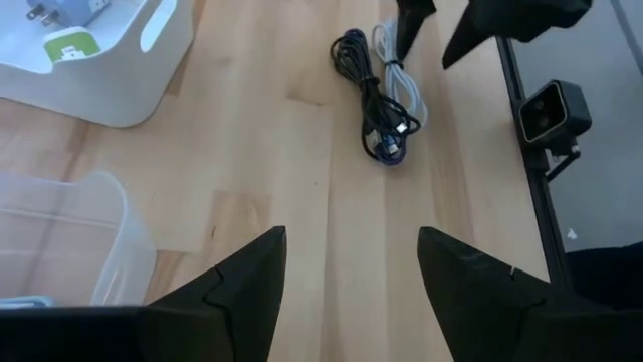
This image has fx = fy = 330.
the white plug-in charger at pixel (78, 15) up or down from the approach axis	up
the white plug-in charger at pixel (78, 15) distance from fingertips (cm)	30.4
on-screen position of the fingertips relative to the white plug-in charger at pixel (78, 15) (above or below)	below
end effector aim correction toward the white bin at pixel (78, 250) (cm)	17.3 left, 5.8 down
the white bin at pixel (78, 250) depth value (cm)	21.3
